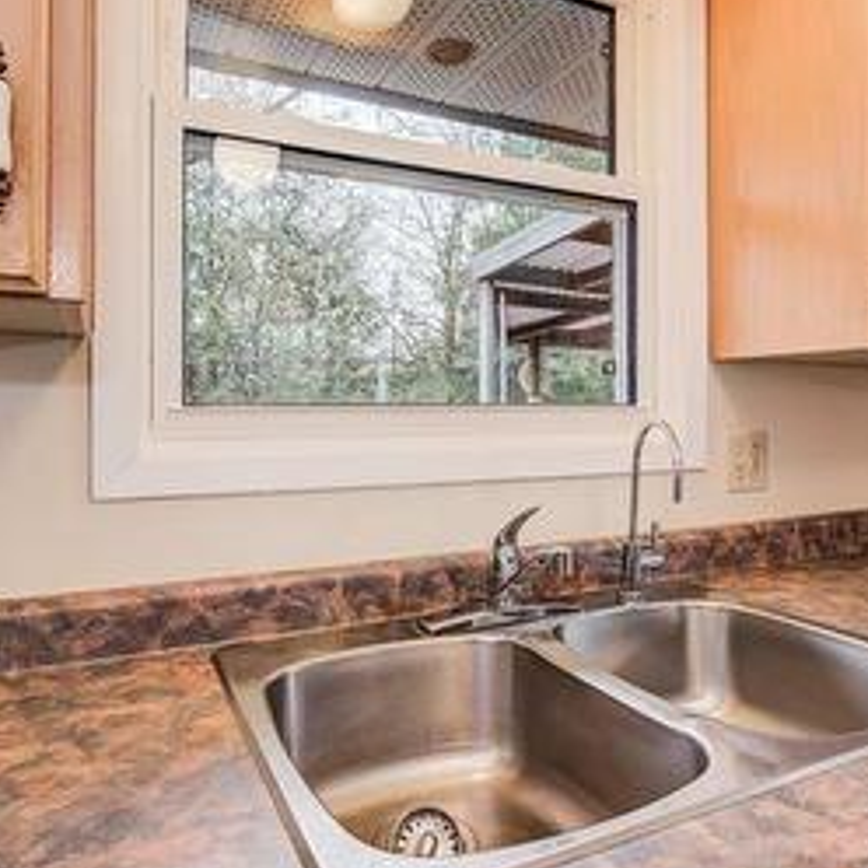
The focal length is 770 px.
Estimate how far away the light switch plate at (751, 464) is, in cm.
149.3
